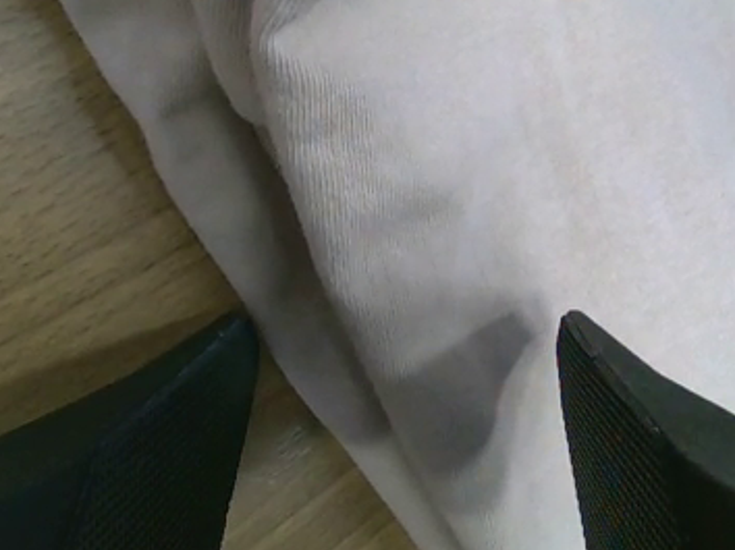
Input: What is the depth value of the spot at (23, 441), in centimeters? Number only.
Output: 9.3
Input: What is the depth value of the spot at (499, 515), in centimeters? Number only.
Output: 15.6
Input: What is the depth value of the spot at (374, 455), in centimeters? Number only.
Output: 17.0
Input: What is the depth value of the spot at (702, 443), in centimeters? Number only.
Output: 8.4
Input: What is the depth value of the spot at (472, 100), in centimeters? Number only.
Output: 13.8
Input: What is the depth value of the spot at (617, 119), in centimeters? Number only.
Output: 16.2
